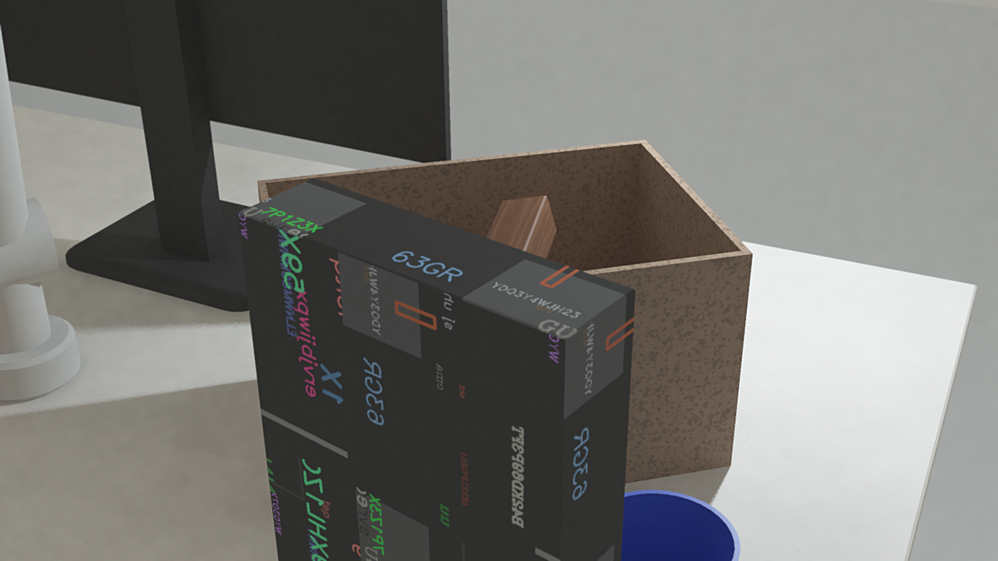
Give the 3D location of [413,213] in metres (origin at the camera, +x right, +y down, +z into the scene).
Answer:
(-0.042, -0.033, 0.617)

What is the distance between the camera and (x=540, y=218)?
2.906 ft

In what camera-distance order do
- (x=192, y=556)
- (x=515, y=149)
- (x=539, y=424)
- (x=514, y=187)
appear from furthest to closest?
(x=515, y=149) > (x=514, y=187) > (x=192, y=556) > (x=539, y=424)

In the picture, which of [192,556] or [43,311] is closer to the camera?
[192,556]

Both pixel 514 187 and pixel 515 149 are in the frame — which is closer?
pixel 514 187

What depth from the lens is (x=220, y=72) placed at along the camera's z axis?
42.26 inches

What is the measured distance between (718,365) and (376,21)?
383mm

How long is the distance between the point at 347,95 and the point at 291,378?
16.82 inches

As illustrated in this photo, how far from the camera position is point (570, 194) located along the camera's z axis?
3.200ft

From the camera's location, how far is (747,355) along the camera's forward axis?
3.333 ft

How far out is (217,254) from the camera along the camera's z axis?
1.153 m

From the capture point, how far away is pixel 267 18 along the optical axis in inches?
40.36

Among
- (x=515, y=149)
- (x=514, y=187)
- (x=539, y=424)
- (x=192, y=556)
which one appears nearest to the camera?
(x=539, y=424)

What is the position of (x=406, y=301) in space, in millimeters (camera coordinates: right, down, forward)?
(-42, 10, 566)

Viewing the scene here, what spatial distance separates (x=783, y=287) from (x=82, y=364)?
604 millimetres

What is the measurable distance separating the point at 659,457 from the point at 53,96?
3569mm

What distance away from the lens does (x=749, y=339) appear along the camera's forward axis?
1038 mm

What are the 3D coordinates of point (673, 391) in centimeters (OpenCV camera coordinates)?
(11.7, 7.5, 84.2)

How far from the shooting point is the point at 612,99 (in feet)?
12.974

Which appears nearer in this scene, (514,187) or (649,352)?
(649,352)

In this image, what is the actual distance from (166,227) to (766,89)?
3.157 meters

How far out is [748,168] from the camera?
11.387 ft

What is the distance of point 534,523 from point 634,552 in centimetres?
16.9
